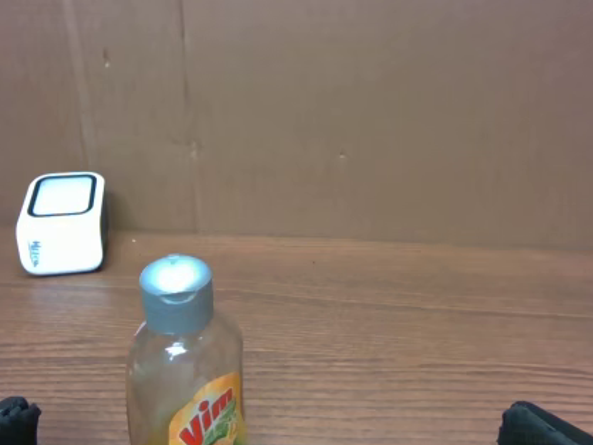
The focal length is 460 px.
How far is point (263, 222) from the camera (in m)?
0.631
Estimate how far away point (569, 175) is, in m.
0.557
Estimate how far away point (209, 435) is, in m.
0.220
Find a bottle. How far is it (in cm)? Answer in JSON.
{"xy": [185, 367], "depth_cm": 20.4}
